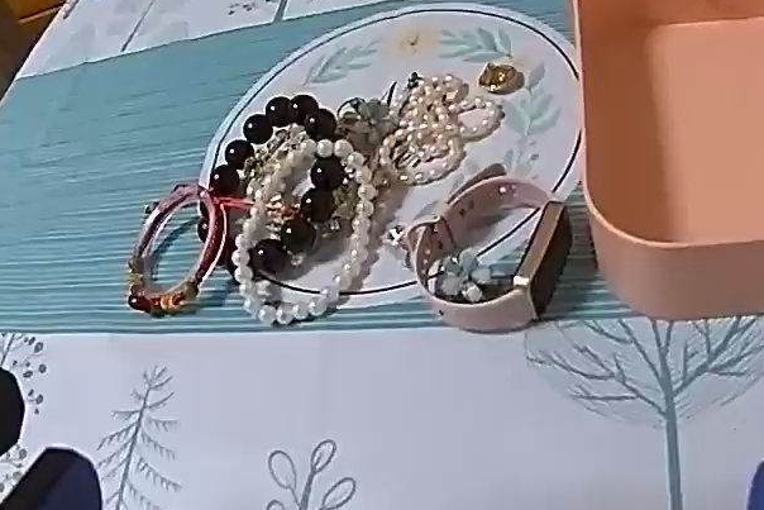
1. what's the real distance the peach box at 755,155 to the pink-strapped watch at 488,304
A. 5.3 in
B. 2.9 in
A.
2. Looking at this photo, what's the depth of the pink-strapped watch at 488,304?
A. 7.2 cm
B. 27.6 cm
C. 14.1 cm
B.
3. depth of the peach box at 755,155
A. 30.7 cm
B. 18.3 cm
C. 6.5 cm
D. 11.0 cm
A.
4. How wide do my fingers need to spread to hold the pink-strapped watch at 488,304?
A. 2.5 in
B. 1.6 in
A.
